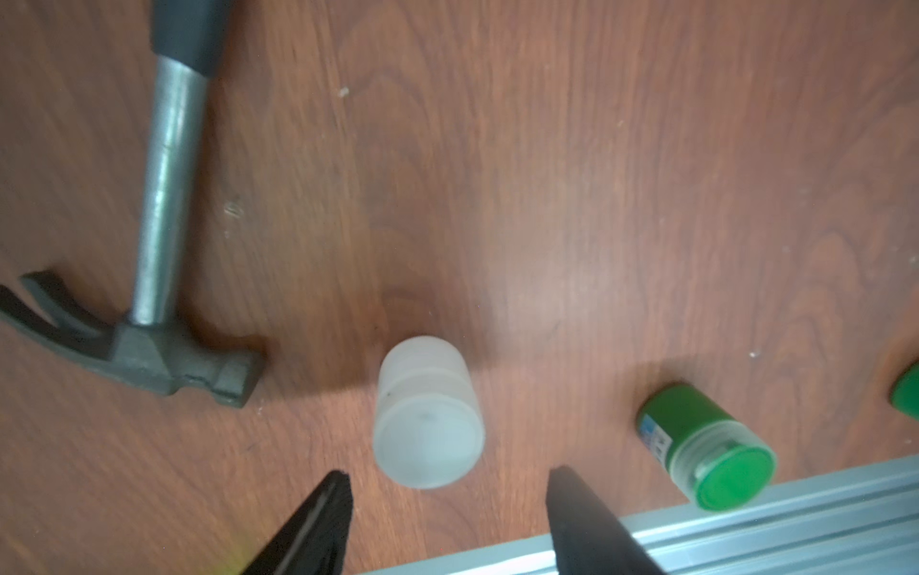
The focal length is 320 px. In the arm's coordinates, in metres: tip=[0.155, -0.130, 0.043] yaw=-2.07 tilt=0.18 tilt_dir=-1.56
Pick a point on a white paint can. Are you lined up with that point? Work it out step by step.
White paint can: pixel (427, 423)
Spot straight below the gripper: (453, 475)
Error right in the image ≈ -0.006 m
Error up in the image ≈ 0.018 m
Image right, in the arm's axes = (cos(yaw), sin(yaw)) = (cos(-2.07), sin(-2.07)) = (-0.479, -0.878)
Image up, in the arm's axes = (-sin(yaw), cos(yaw)) = (0.878, -0.479)
Move = error right × image right + error up × image up = -0.006 × (-0.479, -0.878) + 0.018 × (0.878, -0.479) = (0.019, -0.003) m
New position = tip + move = (0.155, -0.130) + (0.019, -0.003) = (0.174, -0.133) m
Distance to move = √(0.019² + (-0.003)²) = 0.019 m
Lined up (within 0.02 m)? 0.019 < 0.02, so yes
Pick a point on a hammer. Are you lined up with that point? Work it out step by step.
Hammer: pixel (164, 199)
Spot straight below the gripper: (453, 475)
Error right in the image ≈ -0.068 m
Error up in the image ≈ 0.073 m
Image right, in the arm's axes = (cos(yaw), sin(yaw)) = (cos(-2.07), sin(-2.07)) = (-0.479, -0.878)
Image up, in the arm's axes = (-sin(yaw), cos(yaw)) = (0.878, -0.479)
Move = error right × image right + error up × image up = -0.068 × (-0.479, -0.878) + 0.073 × (0.878, -0.479) = (0.097, 0.025) m
New position = tip + move = (0.155, -0.130) + (0.097, 0.025) = (0.252, -0.105) m
Distance to move = √(0.097² + 0.025²) = 0.100 m
Lined up (within 0.02 m)? 0.100 ≥ 0.02, so no
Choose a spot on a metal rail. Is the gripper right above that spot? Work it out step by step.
Metal rail: pixel (766, 526)
Spot straight below the gripper: (453, 475)
Error right in the image ≈ 0.194 m
Error up in the image ≈ -0.112 m
Image right, in the arm's axes = (cos(yaw), sin(yaw)) = (cos(-2.07), sin(-2.07)) = (-0.479, -0.878)
Image up, in the arm's axes = (-sin(yaw), cos(yaw)) = (0.878, -0.479)
Move = error right × image right + error up × image up = 0.194 × (-0.479, -0.878) + (-0.112) × (0.878, -0.479) = (-0.191, -0.117) m
New position = tip + move = (0.155, -0.130) + (-0.191, -0.117) = (-0.036, -0.247) m
Distance to move = √((-0.191)² + (-0.117)²) = 0.224 m
Lined up (within 0.02 m)? 0.224 ≥ 0.02, so no
